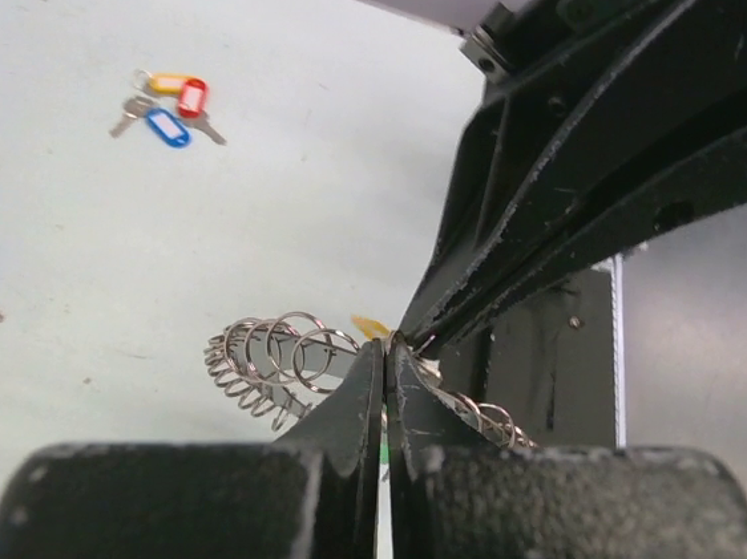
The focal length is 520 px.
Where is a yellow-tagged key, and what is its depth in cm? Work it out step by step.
Position in the image: (162, 82)
Opposite edges: (134, 80), (183, 84)
Span in the image = sqrt((183 - 134)^2 + (84 - 80)^2) = 49 px
Real span: about 4.7 cm
Distance = focal length * real span / span in the image = 520 * 4.7 / 49 = 49.9 cm
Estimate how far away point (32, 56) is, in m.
0.48
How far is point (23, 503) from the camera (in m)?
0.03
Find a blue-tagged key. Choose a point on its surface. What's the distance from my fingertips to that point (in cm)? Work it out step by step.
Where the fingertips would meet: at (383, 353), depth: about 14.9 cm
Blue-tagged key: at (162, 121), depth: about 47.6 cm
Forward = object depth - fingertip depth = 47.6 - 14.9 = 32.7 cm
Right of the fingertips: about -20.8 cm
Down from the fingertips: about -17.5 cm
Distance = sqrt(forward^2 + right^2 + down^2) = sqrt(32.7^2 + (-20.8)^2 + (-17.5)^2) = 42.5 cm
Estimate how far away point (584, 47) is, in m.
0.12
